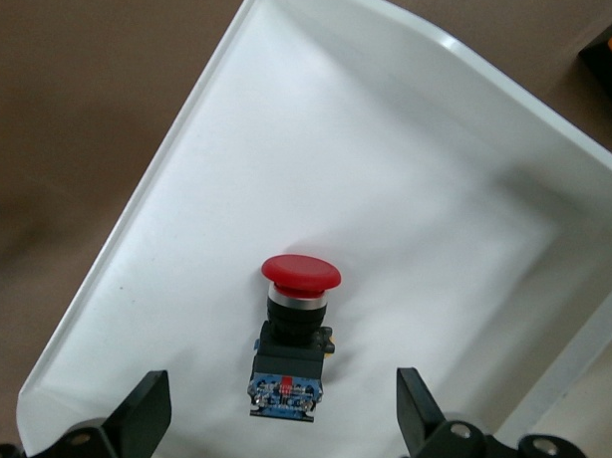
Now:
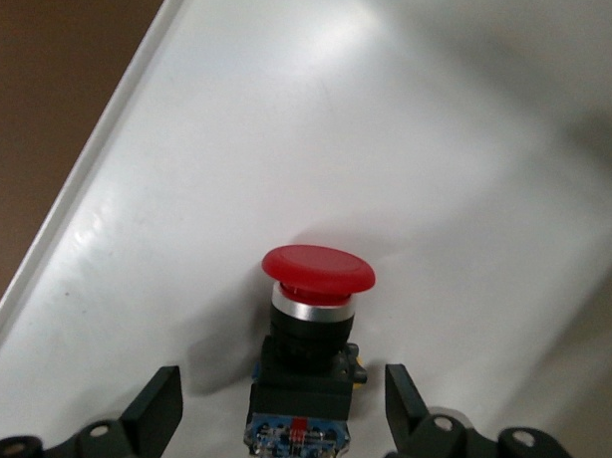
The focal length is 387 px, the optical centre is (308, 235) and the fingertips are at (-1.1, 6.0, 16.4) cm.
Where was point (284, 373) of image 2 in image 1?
[276, 345]
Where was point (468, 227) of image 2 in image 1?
[417, 243]
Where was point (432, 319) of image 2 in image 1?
[387, 308]
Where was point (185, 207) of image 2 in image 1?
[207, 226]
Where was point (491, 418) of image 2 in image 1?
[442, 379]
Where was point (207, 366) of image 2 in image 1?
[222, 341]
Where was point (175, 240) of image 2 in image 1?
[200, 249]
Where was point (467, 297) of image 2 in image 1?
[415, 293]
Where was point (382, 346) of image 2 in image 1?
[349, 328]
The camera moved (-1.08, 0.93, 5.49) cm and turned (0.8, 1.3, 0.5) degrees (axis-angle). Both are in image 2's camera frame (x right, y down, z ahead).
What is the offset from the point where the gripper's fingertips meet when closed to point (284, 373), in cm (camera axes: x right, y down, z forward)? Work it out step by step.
In image 1: (276, 345)
Lens distortion: small
Without the rotation = (276, 345) rotated by (-0.8, -1.3, -0.5) degrees = (268, 351)
Disparity in y = 351 − 373 = -22 px
Pixels from centre = 351 − 235 = 116 px
Depth = (focal length × move down − pixels from centre × move ahead) ÷ disparity = (387 × 0.93 − 116 × 5.49) ÷ (-22) = (359.91 − 636.84) ÷ (-22) = -276.93 ÷ (-22) = 12.6 cm
Right of the camera = (x − centre x) × depth ÷ focal length = (284 − 308) × 12.6 ÷ 387 = -0.8 cm
Down from the camera = (y − centre y) × depth ÷ focal length = (373 − 235) × 12.6 ÷ 387 = 4.5 cm
Offset = (right, down, depth) − fingertips = (-0.8, 4.5, 12.6) − (-1.1, 6.0, 16.4) = (0.3, -1.5, -3.8) cm
Between the fingers? no
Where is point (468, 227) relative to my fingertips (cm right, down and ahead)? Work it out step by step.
In image 1: (417, 243)
Lens distortion: small
Without the rotation = (417, 243) rotated by (-0.8, -1.3, -0.5) degrees = (408, 247)
Disparity in x = 408 − 468 = -60 px
Pixels from centre = 408 − 308 = 100 px
Depth = (focal length × move right − pixels from centre × move ahead) ÷ disparity = (387 × (-1.08) − 100 × 5.49) ÷ (-60) = (-417.96 − 549) ÷ (-60) = -966.96 ÷ (-60) = 16.1 cm
Right of the camera = (x − centre x) × depth ÷ focal length = (468 − 308) × 16.1 ÷ 387 = 6.7 cm
Down from the camera = (y − centre y) × depth ÷ focal length = (227 − 235) × 16.1 ÷ 387 = -0.3 cm
Offset = (right, down, depth) − fingertips = (6.7, -0.3, 16.1) − (-1.1, 6.0, 16.4) = (7.8, -6.3, -0.3) cm
Between the fingers? no
